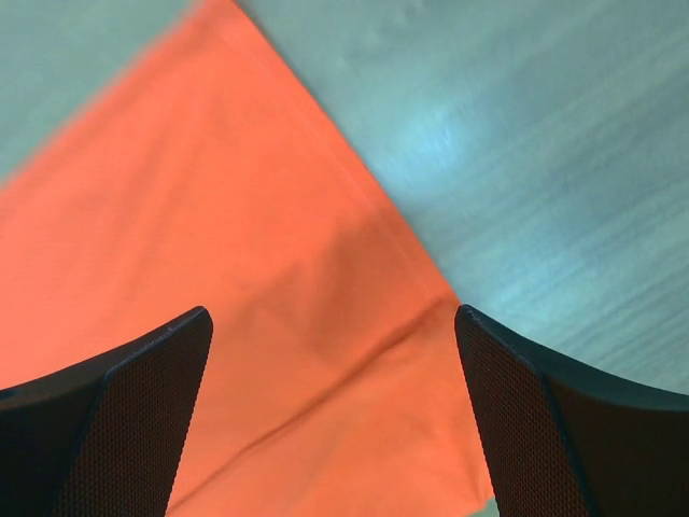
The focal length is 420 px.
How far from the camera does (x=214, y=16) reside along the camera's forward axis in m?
0.235

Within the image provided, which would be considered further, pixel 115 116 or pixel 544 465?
pixel 115 116

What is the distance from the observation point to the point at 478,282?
0.239 m

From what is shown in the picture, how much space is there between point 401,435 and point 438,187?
148mm

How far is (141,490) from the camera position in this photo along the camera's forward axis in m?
0.099

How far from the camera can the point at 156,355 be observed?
0.353 feet

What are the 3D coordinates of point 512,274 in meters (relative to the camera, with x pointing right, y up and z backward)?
(0.093, -0.008, -0.237)

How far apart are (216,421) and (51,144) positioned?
0.197 m

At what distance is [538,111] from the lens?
0.742 feet

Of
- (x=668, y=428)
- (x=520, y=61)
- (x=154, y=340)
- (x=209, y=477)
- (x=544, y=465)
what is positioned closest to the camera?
(x=668, y=428)

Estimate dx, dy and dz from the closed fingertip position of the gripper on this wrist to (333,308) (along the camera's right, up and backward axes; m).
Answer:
(-0.002, -0.008, -0.099)

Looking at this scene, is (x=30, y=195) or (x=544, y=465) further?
(x=30, y=195)

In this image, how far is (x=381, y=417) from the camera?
0.253 meters

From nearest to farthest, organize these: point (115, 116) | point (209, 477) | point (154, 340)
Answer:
point (154, 340)
point (115, 116)
point (209, 477)

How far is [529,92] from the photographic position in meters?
0.226

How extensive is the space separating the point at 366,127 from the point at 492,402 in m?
0.169

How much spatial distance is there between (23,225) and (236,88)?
6.27 inches

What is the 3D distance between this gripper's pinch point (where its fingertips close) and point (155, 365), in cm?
6.1

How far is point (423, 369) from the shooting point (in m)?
0.247

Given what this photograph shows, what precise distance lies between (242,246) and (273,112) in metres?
0.078

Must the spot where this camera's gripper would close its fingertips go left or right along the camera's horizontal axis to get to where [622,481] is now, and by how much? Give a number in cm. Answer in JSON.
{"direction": "right", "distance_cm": 4.6}

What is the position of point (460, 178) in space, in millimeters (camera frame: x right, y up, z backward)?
(62, 46, -234)

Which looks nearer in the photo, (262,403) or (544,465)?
(544,465)

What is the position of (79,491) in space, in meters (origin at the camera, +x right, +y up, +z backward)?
(-0.049, -0.042, -0.077)

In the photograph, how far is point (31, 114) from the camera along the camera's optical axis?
251 mm

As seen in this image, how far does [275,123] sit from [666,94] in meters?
0.210

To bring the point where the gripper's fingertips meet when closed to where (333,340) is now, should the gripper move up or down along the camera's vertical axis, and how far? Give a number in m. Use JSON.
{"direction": "down", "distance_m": 0.028}
